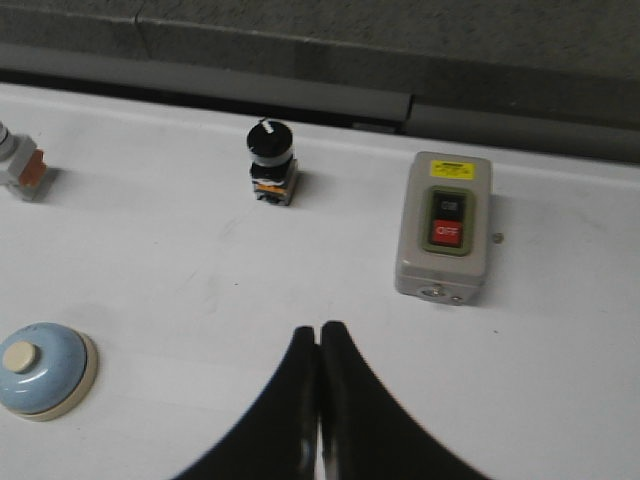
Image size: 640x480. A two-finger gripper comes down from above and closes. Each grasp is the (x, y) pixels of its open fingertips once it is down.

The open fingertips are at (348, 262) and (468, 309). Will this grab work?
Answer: No

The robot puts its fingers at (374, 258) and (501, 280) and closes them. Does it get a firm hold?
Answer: Yes

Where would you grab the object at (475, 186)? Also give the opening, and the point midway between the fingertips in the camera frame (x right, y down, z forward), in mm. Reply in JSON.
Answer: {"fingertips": [[385, 222], [494, 239]], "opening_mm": 80, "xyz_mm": [92, 2, 368]}

